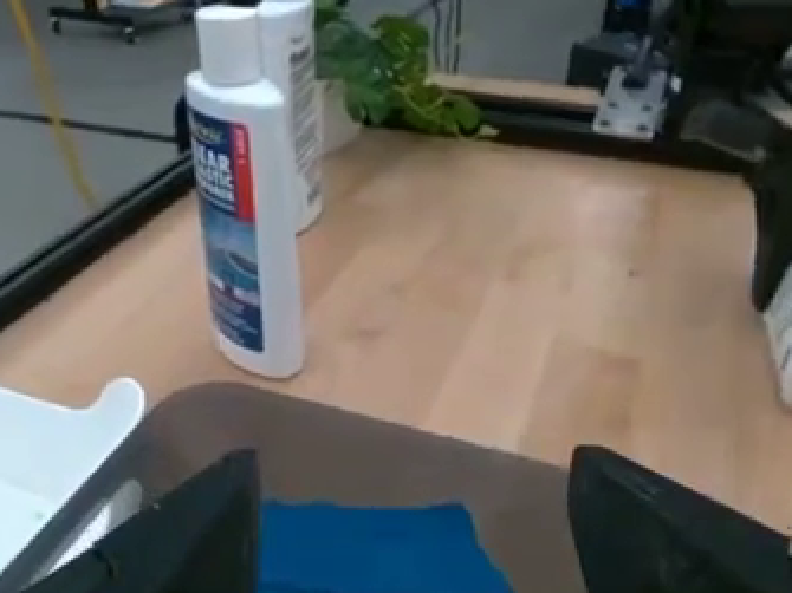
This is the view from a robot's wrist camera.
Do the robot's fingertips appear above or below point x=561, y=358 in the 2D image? below
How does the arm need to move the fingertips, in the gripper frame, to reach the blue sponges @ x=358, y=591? 5 millimetres left; 74 millimetres down; 68 millimetres forward
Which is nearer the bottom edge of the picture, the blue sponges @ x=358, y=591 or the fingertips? the blue sponges @ x=358, y=591
